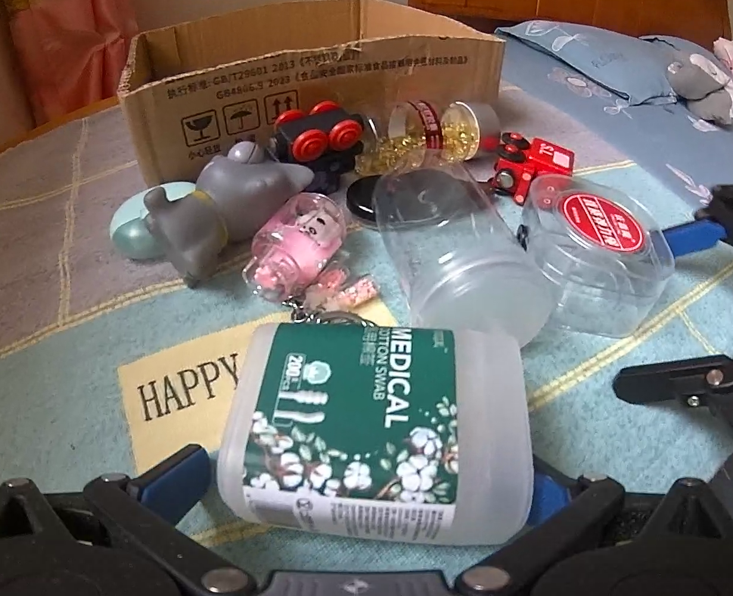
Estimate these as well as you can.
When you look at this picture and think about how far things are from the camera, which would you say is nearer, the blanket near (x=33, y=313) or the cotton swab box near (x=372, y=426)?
the cotton swab box
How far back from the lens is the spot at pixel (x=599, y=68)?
0.800 metres
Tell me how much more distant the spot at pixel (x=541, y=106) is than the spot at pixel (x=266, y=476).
0.286 metres
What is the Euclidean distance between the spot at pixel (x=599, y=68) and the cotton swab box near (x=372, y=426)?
1.028 metres
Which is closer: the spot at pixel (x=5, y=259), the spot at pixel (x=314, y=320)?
the spot at pixel (x=314, y=320)
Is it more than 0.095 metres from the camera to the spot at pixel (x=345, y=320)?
yes
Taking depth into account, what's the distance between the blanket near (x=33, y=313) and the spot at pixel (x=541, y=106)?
0.447 metres
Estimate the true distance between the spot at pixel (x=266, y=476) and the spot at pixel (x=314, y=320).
0.091 metres
